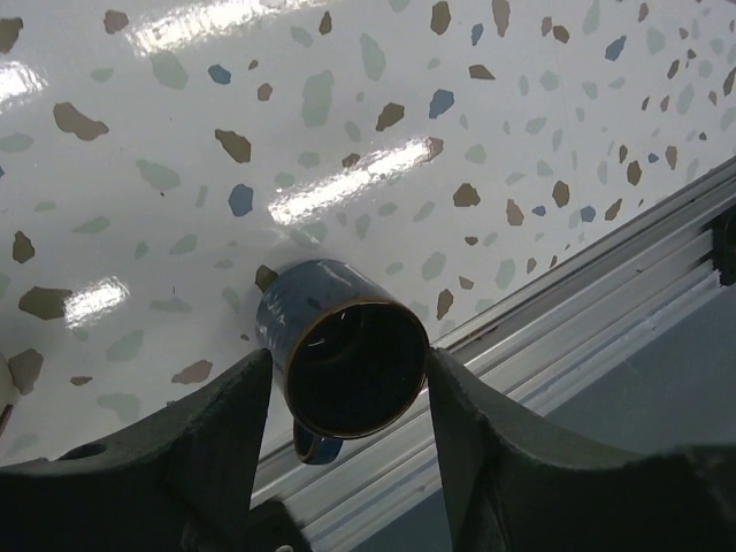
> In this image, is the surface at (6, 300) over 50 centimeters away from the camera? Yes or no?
no
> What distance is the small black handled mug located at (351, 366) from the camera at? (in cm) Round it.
22 centimeters
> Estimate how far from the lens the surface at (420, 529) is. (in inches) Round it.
13 inches
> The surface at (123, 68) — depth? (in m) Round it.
0.18 meters
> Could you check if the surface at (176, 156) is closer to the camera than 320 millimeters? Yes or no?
yes
